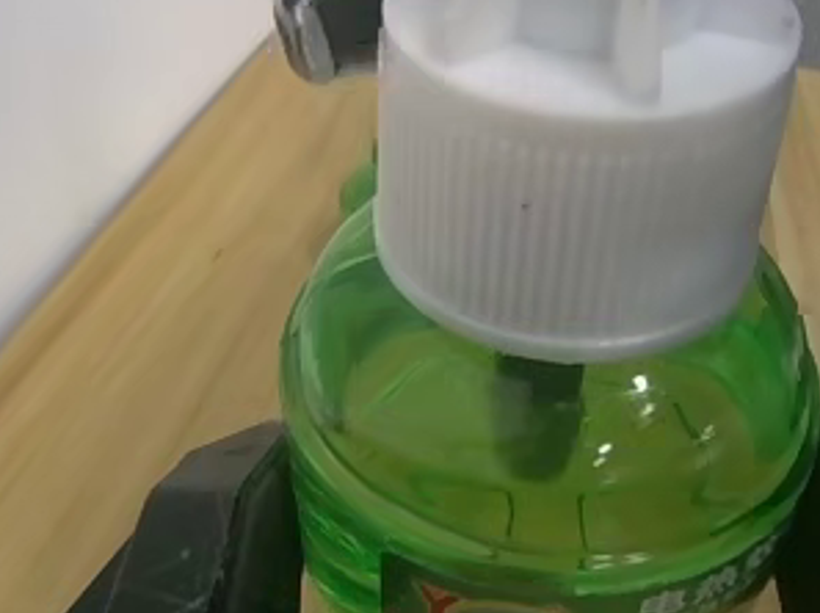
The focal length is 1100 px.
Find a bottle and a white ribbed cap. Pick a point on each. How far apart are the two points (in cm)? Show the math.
Bottle: pixel (550, 385), depth ≈ 7.2 cm
White ribbed cap: pixel (589, 15), depth ≈ 5.7 cm
Offset in the image plane ≈ 2.0 cm
Depth offset = 7.2 - 5.7 = 1.5 cm
Total distance = √(offset in the image plane² + depth offset²) = √(2.0² + 1.5²) = 2.5 cm
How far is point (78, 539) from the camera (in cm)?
26.3
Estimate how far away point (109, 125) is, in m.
0.376
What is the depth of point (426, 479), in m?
0.075
